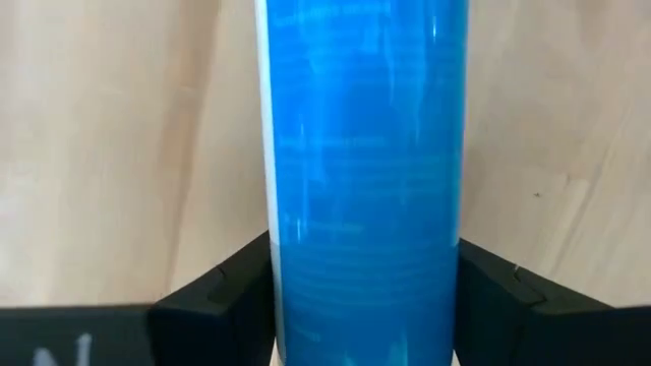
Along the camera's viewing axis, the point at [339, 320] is 69 mm out.
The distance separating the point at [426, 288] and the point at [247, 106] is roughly 80 mm.
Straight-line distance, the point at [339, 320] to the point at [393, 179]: 32 mm.
